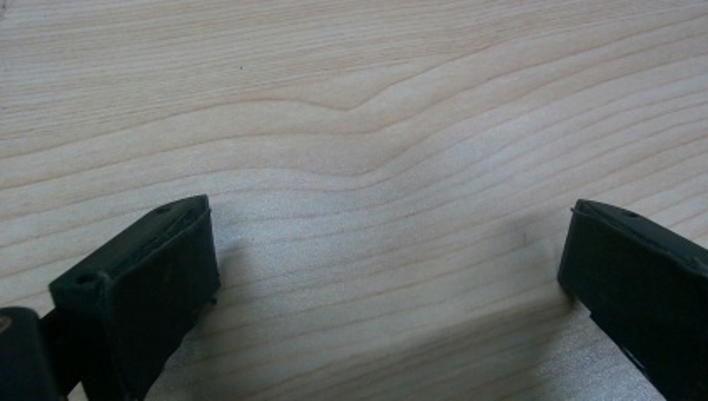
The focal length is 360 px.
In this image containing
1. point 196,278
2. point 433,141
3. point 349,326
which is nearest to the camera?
point 196,278

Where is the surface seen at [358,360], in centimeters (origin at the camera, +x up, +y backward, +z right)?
(-4.4, -10.0, 0.1)

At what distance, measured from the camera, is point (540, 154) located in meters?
0.123

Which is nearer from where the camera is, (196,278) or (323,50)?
(196,278)

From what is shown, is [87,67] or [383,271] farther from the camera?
[87,67]

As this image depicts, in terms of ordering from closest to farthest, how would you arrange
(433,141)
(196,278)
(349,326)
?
1. (196,278)
2. (349,326)
3. (433,141)

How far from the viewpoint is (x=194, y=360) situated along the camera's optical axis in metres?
0.099

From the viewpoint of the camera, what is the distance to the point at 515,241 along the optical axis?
11.3 centimetres

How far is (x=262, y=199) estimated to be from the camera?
114mm

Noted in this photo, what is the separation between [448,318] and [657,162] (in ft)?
0.305

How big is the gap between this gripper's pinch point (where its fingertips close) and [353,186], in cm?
1.6

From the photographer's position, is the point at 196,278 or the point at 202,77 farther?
the point at 202,77

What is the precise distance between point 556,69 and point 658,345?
0.100 m

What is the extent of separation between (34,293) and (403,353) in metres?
0.107

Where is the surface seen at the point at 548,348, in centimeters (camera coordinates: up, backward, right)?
(-4.2, -10.3, 5.6)

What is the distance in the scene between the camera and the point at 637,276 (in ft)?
0.231

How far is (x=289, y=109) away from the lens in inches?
4.95

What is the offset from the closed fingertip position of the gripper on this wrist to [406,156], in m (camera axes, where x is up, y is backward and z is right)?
(0.022, -0.007, 0.008)

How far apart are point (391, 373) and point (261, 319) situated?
39 millimetres

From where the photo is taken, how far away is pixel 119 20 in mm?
138

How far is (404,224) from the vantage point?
113 mm

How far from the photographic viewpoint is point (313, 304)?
104 millimetres

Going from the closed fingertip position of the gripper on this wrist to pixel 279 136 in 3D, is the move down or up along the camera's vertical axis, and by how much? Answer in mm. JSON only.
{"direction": "up", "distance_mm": 29}

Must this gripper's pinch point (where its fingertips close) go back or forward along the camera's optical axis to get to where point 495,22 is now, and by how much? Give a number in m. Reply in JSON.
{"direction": "forward", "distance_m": 0.024}

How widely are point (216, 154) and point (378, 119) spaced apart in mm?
56

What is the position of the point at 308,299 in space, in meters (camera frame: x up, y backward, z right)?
(-0.029, -0.105, -0.013)

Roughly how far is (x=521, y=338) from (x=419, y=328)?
3.0 centimetres
